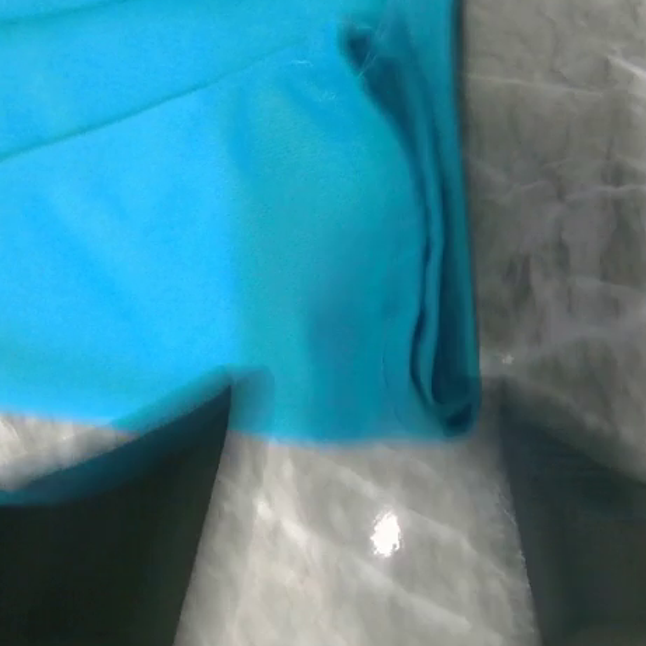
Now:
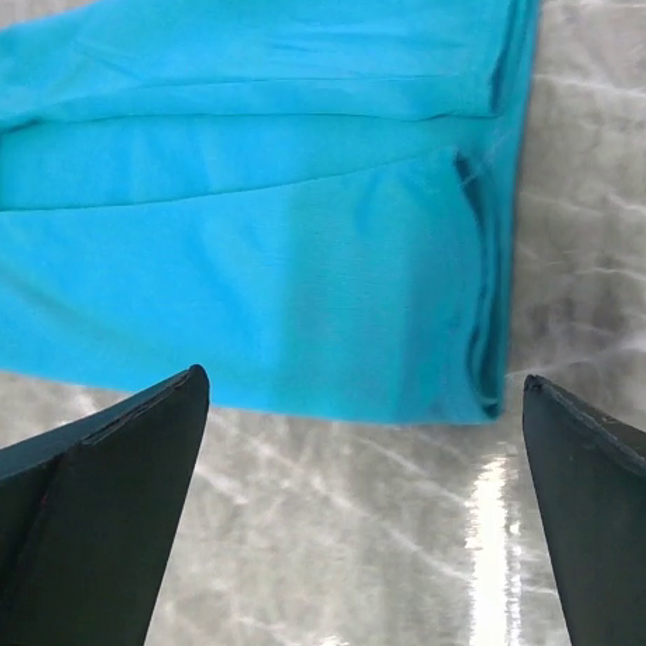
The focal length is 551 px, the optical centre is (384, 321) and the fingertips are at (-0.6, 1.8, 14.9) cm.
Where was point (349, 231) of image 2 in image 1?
[228, 174]
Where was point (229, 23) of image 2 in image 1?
out of view
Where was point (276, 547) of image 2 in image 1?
[233, 581]
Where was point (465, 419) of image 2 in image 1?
[426, 435]
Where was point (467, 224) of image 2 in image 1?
[386, 142]
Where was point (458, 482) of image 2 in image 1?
[434, 505]
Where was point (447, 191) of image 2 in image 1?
[347, 92]
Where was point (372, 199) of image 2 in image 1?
[248, 121]
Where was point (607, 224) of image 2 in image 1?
[613, 110]
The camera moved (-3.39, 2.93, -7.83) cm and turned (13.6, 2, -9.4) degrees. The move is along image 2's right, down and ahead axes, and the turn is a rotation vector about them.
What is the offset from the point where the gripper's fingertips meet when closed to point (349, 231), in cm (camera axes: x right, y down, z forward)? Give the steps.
Match in image 1: (228, 174)
Lens distortion: small
Without the rotation = (228, 174) rotated by (-13.6, -2, 9.4) degrees = (228, 283)
Shift in x = 228 − 349 = -121 px
Pixels from centre = 228 − 384 = -156 px
Depth = (focal length × move right − pixels from centre × move ahead) / shift = (551 × (-3.39) − (-156) × (-7.83)) / (-121) = (-1867.89 − 1221.48) / (-121) = -3089.37 / (-121) = 25.5 cm
Right of the camera = (x − centre x) × depth / focal length = (349 − 384) × 25.5 / 551 = -1.6 cm
Down from the camera = (y − centre y) × depth / focal length = (231 − 321) × 25.5 / 551 = -4.2 cm
From the fingertips = (right, down, depth) − fingertips = (-1.6, -4.2, 25.5) − (-0.6, 1.8, 14.9) = (-1.0, -6.0, 10.6) cm
Is that point where the fingertips would close? no
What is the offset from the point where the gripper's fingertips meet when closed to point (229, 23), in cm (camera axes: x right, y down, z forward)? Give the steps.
Match in image 1: out of view, so can't triangulate
Depth ≈ 30.6 cm
Right of the camera ≈ -8.8 cm
Down from the camera ≈ -16.8 cm
From the fingertips = (right, down, depth) − fingertips = (-8.8, -16.8, 30.6) − (-0.6, 1.8, 14.9) = (-8.2, -18.6, 15.7) cm
Is that point where the fingertips would close? no
